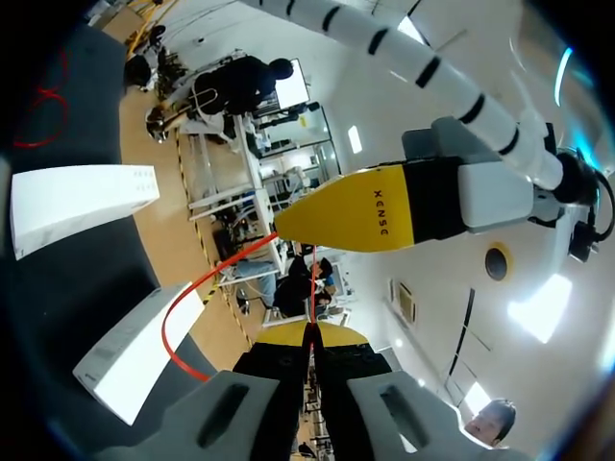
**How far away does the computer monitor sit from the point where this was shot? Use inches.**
Around 71.0 inches.

